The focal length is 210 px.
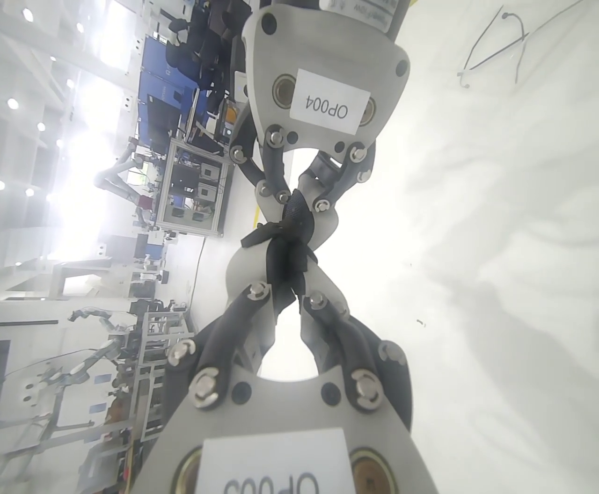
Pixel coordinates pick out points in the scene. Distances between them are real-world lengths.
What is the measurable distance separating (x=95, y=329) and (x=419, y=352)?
20.719 feet

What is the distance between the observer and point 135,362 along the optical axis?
342.1cm

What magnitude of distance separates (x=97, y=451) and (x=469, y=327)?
489.2 centimetres

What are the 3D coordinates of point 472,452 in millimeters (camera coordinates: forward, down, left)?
(218, 216, -193)

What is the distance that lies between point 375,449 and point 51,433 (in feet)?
16.95

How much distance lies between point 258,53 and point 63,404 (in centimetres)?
551.9

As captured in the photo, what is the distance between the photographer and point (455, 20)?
298 mm

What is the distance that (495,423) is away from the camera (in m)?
0.21

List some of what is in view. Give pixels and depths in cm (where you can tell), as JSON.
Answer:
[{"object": "white table", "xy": [492, 243], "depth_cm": 23.0}, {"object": "zip tie", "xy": [259, 237]}]

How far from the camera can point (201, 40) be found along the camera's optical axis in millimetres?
3182

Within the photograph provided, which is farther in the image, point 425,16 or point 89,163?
point 89,163

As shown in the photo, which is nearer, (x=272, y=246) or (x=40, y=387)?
(x=272, y=246)

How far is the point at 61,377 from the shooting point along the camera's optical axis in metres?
2.72

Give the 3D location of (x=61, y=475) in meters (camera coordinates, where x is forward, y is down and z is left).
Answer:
(3.451, 3.818, 3.758)

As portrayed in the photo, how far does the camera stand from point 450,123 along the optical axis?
0.931 feet

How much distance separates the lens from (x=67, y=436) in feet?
9.71

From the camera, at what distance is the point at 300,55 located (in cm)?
8.4

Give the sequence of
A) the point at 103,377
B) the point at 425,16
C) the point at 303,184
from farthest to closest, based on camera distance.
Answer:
the point at 103,377 > the point at 425,16 > the point at 303,184
